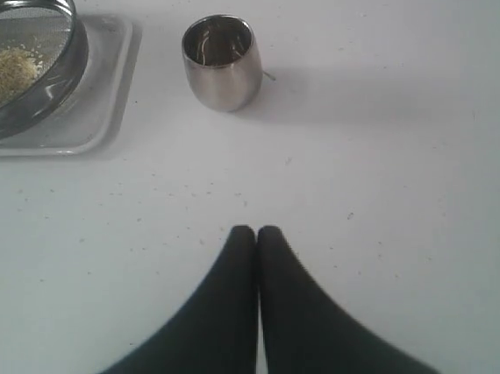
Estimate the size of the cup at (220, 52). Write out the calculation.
Physical size ≈ 9.3 cm
Edges: (213, 16), (232, 110)
Size in the image = √((232 − 213)² + (110 − 16)²) = 96 px
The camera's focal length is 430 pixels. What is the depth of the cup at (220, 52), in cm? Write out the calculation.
Depth = focal length × physical size ÷ size in the image = 430 × 9.3 ÷ 96 = 41.7 cm
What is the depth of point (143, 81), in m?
0.484
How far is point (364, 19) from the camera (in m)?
0.511
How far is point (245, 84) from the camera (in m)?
0.412
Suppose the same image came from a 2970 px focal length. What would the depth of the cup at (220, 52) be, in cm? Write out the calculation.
Depth = focal length × physical size ÷ size in the image = 2970 × 9.3 ÷ 96 = 287.7 cm
